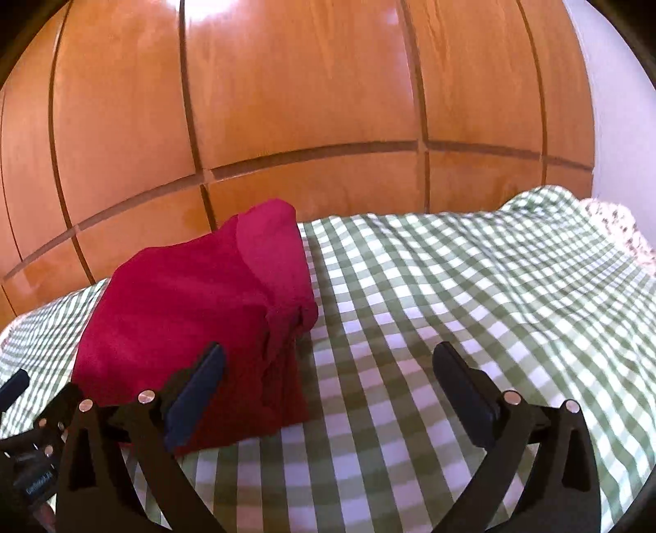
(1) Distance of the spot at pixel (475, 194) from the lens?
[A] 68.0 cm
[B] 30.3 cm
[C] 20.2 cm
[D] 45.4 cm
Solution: [D]
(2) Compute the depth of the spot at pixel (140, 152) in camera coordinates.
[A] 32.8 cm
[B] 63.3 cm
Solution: [A]
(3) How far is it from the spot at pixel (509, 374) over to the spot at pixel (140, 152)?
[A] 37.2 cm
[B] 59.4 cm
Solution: [B]
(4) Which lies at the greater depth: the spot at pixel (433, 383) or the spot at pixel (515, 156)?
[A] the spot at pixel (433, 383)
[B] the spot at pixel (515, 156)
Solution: [B]
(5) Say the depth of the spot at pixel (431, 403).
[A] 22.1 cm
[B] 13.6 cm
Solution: [B]
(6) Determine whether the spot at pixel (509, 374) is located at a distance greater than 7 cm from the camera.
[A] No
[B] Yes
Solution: [B]
